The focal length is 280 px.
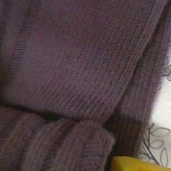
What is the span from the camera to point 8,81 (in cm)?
11.8

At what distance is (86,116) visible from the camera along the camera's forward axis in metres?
0.107

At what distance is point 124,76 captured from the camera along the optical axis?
0.340 ft

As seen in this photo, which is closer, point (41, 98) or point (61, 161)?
point (61, 161)

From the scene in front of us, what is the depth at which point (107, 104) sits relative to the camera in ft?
0.348

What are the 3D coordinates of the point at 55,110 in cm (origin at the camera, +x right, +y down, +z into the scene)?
(-1.2, 1.0, 11.0)

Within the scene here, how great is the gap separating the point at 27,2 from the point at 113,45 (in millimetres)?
40

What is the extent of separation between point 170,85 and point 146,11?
0.088 ft

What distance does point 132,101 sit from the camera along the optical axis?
0.353ft

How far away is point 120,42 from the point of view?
0.102 metres

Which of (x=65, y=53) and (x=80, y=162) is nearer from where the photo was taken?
(x=80, y=162)

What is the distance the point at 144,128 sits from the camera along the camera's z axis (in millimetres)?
110

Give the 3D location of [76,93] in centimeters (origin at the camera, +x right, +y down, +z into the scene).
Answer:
(-0.4, 0.3, 10.8)

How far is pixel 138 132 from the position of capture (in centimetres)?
11.0

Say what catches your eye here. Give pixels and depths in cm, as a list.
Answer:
- purple sock [80, 35]: 10.5 cm

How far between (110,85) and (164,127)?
0.025 m

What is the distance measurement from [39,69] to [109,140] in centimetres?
4.0
